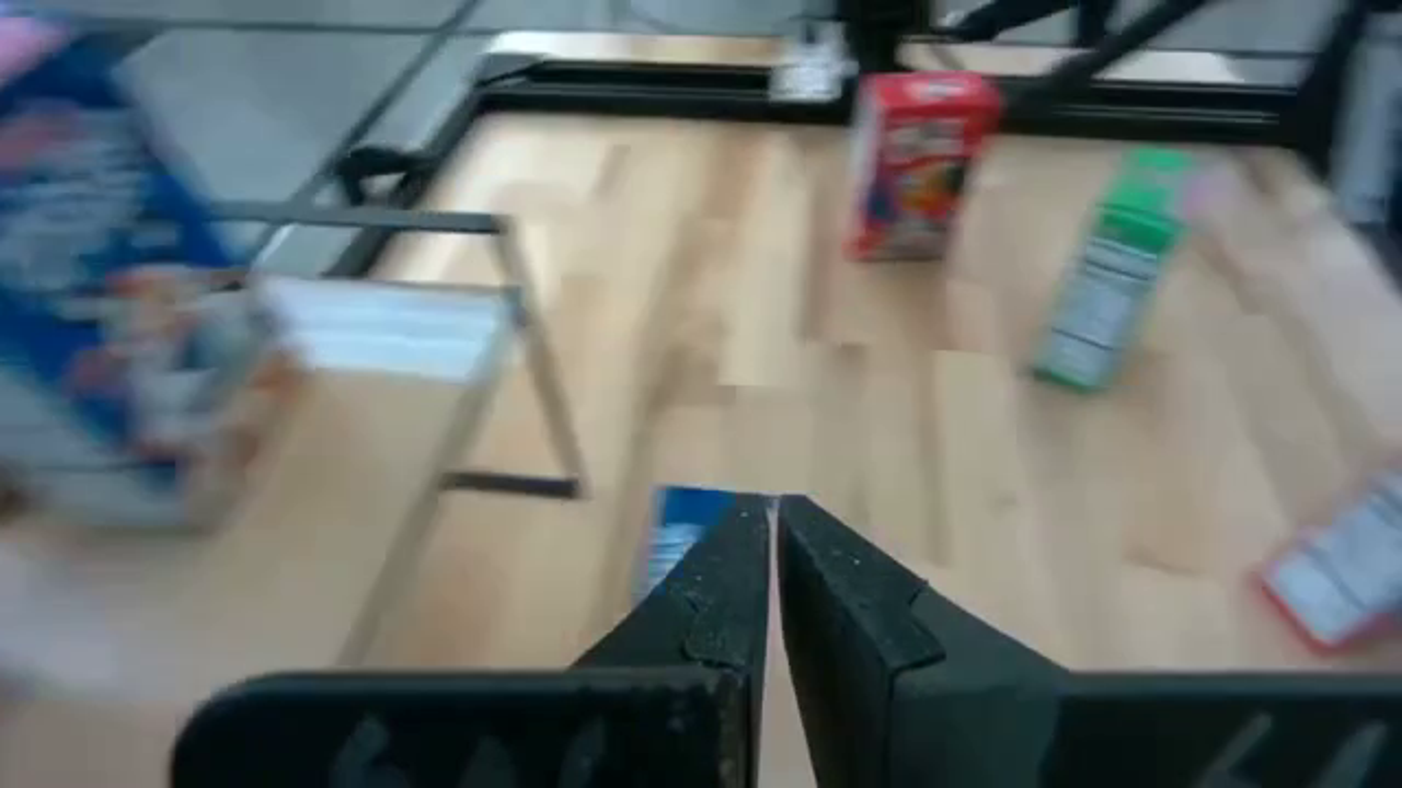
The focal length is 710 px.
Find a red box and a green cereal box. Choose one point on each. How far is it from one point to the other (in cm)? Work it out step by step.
Red box: at (927, 117), depth ≈ 43.0 cm
Green cereal box: at (1142, 211), depth ≈ 34.6 cm
Difference in the image plane ≈ 11.3 cm
Depth difference = 43.0 − 34.6 = 8.4 cm
Total distance = √(difference in the image plane² + depth difference²) = √(11.3² + 8.4²) = 14.1 cm
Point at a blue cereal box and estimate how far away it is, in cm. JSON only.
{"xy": [147, 373], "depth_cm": 18.7}
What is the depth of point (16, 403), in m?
0.165
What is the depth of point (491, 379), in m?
0.261
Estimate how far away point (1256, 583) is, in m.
0.345
